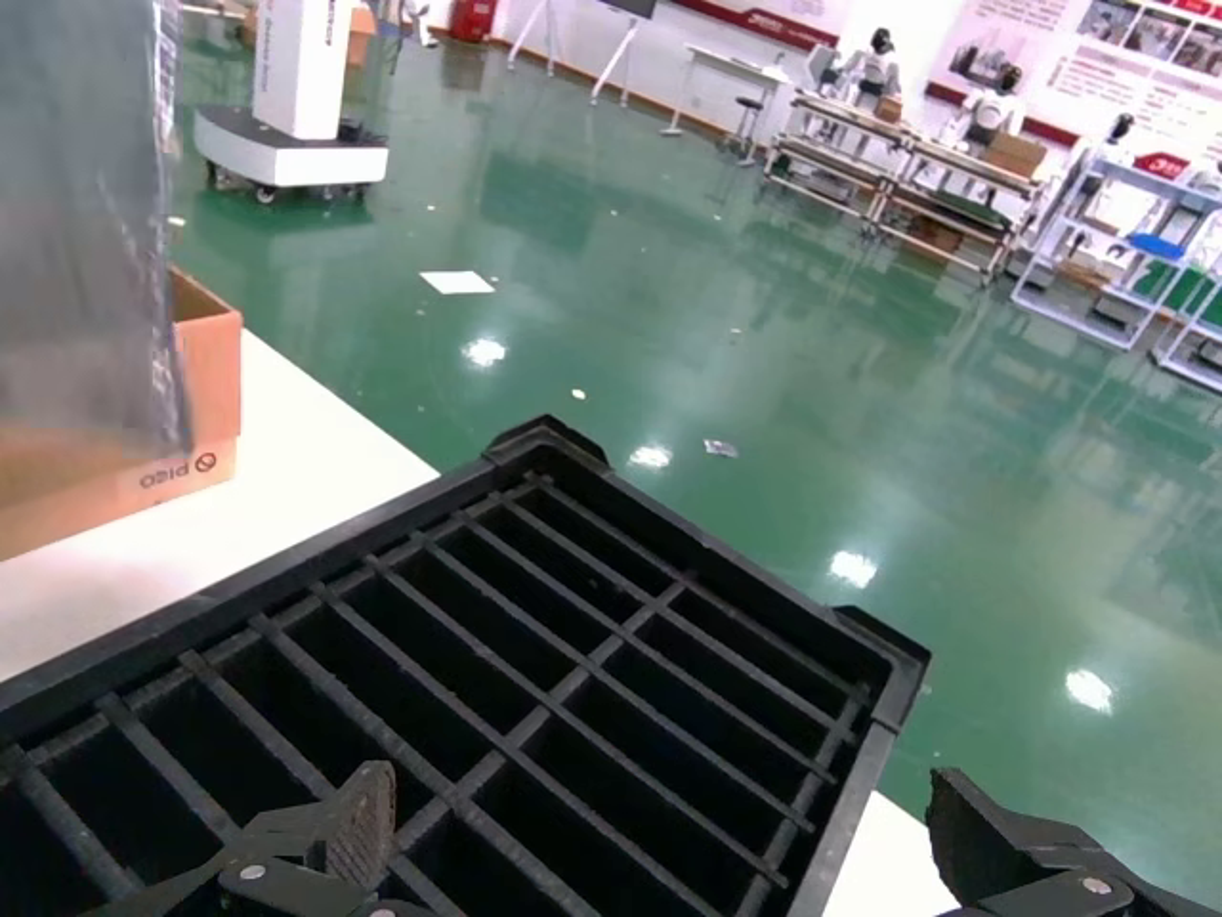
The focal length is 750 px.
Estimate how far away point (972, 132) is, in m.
5.483
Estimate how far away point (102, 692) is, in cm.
34.2
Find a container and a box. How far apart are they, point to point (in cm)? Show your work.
Container: at (575, 633), depth ≈ 48.2 cm
Box: at (201, 373), depth ≈ 58.1 cm
Difference in the image plane ≈ 34.8 cm
Depth difference = 58.1 - 48.2 = 9.9 cm
Distance = sqrt(difference in the image plane^2 + depth difference^2) = sqrt(34.8^2 + 9.9^2) = 36.2 cm
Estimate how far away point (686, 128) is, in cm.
661.0
